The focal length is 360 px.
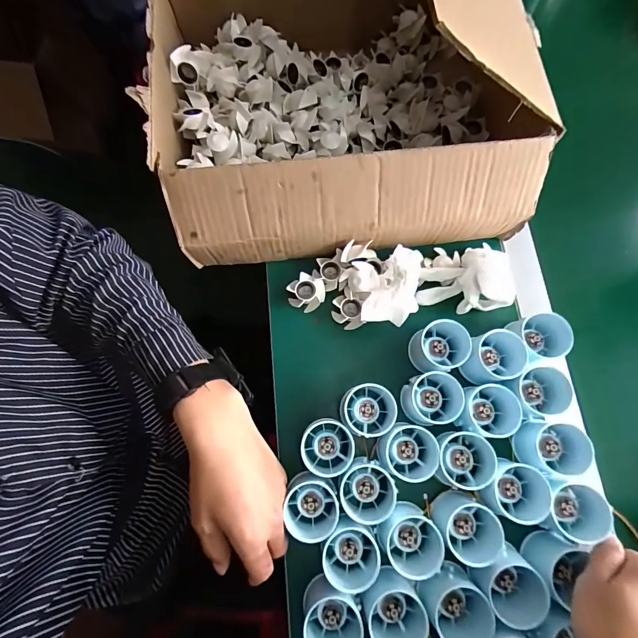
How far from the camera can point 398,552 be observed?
369 mm

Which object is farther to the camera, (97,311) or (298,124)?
(298,124)

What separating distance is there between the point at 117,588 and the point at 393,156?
616mm

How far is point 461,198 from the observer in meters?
0.386

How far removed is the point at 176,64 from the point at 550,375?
1.814ft

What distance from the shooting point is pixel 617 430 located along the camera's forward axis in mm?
913

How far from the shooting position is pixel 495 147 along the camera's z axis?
35.7cm

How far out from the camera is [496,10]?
1.673ft

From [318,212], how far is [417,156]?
0.111 meters

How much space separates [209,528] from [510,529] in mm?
305

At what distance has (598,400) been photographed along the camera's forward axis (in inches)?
37.86

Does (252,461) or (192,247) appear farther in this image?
(192,247)

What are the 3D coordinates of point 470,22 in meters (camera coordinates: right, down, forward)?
(0.221, -0.433, 0.529)

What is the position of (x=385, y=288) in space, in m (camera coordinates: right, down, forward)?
(0.076, -0.034, 0.415)

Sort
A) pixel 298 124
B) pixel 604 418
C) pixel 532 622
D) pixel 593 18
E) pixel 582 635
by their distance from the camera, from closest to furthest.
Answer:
pixel 582 635 → pixel 532 622 → pixel 298 124 → pixel 593 18 → pixel 604 418

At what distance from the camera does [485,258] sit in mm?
396

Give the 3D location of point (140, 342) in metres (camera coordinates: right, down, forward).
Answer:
(-0.161, 0.021, 0.328)

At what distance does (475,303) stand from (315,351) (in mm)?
195

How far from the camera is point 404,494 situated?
0.386 metres

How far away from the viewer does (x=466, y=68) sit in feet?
1.561

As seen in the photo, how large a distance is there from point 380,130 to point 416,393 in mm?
336

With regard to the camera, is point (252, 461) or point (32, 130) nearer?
point (252, 461)

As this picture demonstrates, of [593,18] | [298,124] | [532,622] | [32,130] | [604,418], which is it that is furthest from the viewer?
[32,130]
